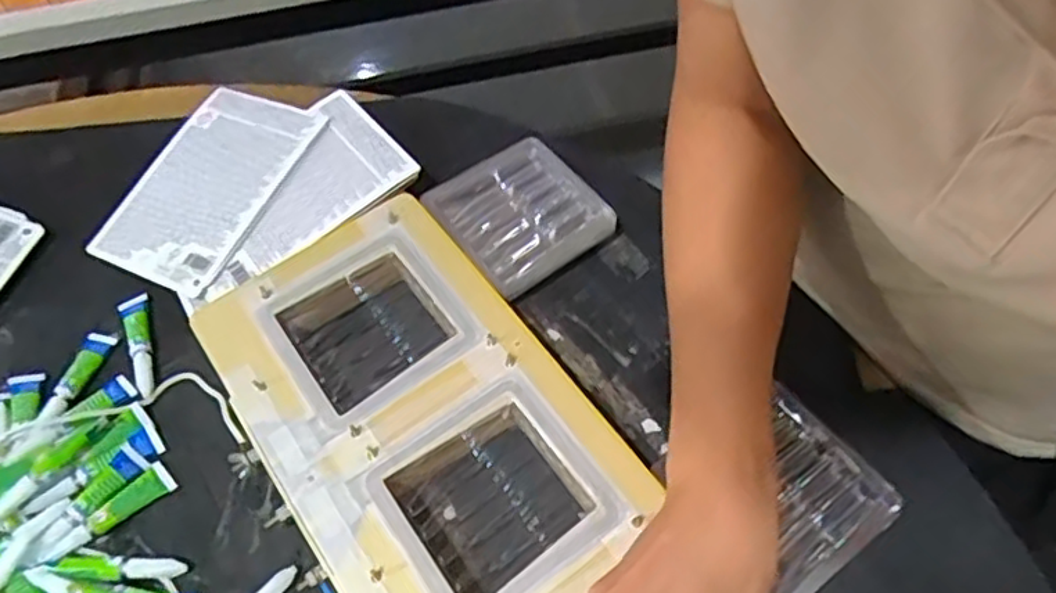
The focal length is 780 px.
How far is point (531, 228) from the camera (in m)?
0.55
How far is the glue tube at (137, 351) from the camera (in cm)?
52.4
